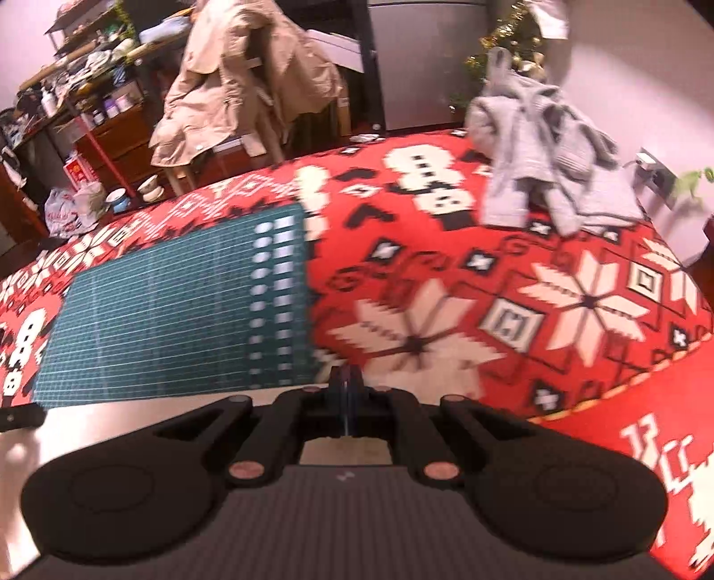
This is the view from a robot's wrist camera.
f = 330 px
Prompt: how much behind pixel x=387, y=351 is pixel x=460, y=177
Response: 3.9 inches

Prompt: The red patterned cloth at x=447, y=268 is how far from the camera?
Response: 8.7 inches

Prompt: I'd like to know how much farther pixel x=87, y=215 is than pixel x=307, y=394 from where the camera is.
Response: 52.4 inches

